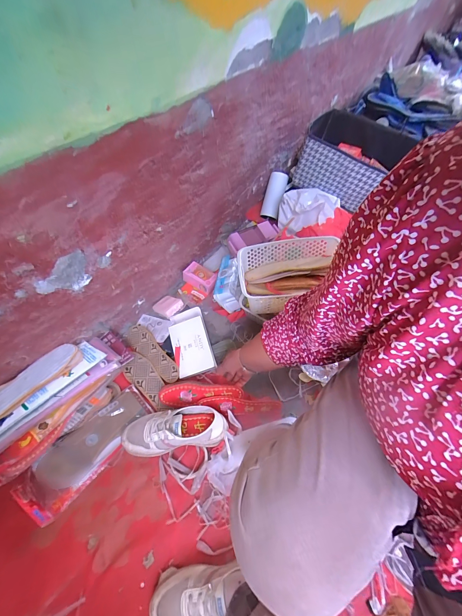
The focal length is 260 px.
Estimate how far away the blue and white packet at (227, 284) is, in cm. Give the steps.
Edge pixels: (229, 255), (226, 311)
Physical size parallel to the image plane ≈ 19.5 cm
Apparent size = sqrt((229 - 226)^2 + (311 - 255)^2) = 56 px
Distance from the camera = focal length * physical size / apparent size = 260 * 19.5 / 56 = 90.5 cm
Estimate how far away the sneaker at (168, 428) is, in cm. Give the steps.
Edge pixels: (121, 441), (227, 423)
Physical size parallel to the image plane ≈ 26.4 cm
Apparent size = sqrt((227 - 121)^2 + (441 - 423)^2) = 108 px
Distance from the camera = focal length * physical size / apparent size = 260 * 26.4 / 108 = 63.6 cm
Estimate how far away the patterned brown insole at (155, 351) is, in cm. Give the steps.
Edge pixels: (130, 328), (178, 378)
Physical size parallel to the image plane ≈ 21.5 cm
Apparent size = sqrt((178 - 130)^2 + (378 - 328)^2) = 69 px
Distance from the camera = focal length * physical size / apparent size = 260 * 21.5 / 69 = 81.0 cm
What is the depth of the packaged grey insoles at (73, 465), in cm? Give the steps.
Edge pixels: (140, 395), (24, 511)
Physical size parallel to the image plane ≈ 40.4 cm
Apparent size = sqrt((140 - 24)^2 + (511 - 395)^2) = 164 px
Distance from the camera = focal length * physical size / apparent size = 260 * 40.4 / 164 = 64.0 cm
